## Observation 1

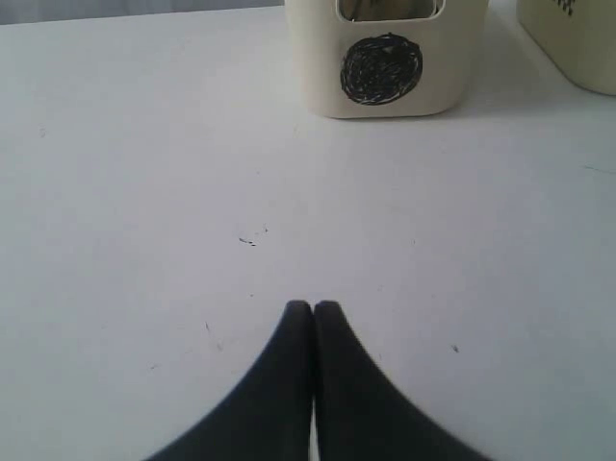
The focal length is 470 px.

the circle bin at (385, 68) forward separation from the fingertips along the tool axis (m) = 0.299
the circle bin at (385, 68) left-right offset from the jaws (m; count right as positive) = 0.062
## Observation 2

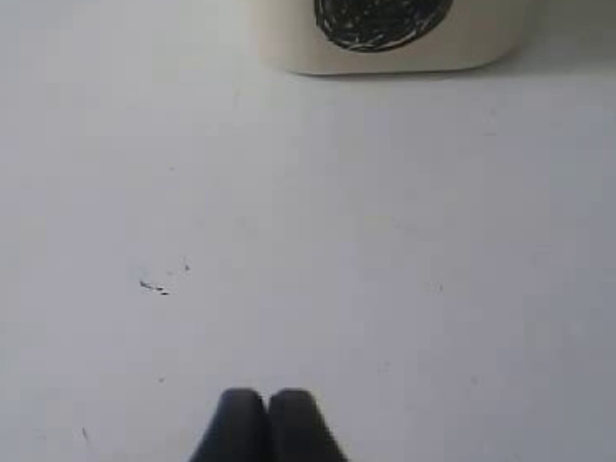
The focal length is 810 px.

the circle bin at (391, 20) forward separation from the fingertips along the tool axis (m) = 0.283
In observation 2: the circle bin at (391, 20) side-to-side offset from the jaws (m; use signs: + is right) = 0.061
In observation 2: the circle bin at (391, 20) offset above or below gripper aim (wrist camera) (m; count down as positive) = -0.031
